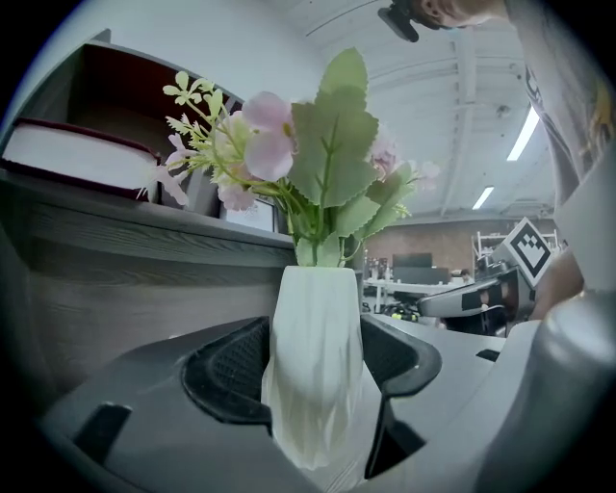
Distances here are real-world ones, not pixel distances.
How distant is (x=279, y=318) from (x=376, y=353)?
61mm

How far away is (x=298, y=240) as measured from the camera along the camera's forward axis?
0.095m

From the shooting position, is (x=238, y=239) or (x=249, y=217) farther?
(x=249, y=217)

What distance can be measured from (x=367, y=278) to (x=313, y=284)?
2.590 metres

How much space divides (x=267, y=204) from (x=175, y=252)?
24.1cm

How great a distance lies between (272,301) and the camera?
386mm

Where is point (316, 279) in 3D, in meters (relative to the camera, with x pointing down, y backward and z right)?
(0.020, -0.086, 0.004)

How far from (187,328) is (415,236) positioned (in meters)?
4.498

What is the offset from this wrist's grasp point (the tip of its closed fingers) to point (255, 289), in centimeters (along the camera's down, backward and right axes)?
(5.5, -23.7, -14.6)

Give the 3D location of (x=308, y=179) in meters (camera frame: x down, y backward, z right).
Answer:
(-0.036, -0.075, -0.001)

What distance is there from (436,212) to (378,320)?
4.660 meters

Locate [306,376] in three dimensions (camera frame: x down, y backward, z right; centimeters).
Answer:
(7.4, -6.6, -0.2)

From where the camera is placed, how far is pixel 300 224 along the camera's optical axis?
3.60 inches

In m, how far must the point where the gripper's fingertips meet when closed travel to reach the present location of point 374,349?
0.050

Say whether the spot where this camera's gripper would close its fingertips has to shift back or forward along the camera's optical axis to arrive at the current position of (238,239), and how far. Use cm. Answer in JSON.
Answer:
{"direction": "forward", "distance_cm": 14.8}

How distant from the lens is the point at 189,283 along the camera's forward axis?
23.0cm

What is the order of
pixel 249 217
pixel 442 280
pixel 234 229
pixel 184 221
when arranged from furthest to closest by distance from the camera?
pixel 442 280 > pixel 249 217 > pixel 234 229 > pixel 184 221

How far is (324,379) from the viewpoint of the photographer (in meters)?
0.065

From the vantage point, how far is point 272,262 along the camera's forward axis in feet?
1.262

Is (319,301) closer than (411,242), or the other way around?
(319,301)

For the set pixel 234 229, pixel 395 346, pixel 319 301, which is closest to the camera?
pixel 395 346

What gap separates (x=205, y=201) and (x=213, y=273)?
0.495ft

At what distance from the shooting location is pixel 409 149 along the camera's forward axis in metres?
1.701

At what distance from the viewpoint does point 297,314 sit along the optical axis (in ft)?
0.260

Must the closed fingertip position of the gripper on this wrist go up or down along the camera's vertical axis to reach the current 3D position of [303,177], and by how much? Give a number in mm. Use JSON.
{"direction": "up", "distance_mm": 91}

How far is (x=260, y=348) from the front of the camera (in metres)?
0.074

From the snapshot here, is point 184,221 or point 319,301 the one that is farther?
point 184,221
